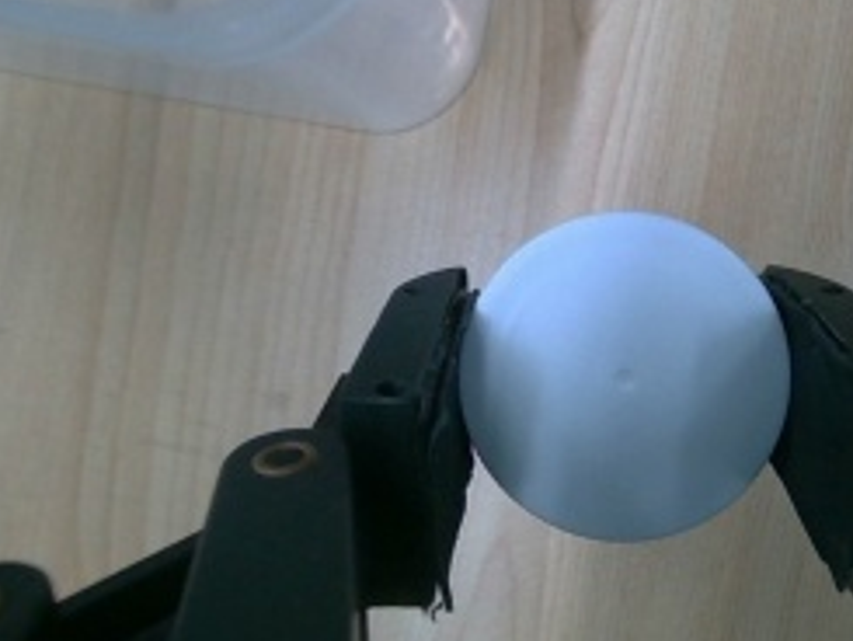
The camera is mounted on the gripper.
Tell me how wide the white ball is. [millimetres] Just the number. 39
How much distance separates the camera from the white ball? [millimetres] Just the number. 86
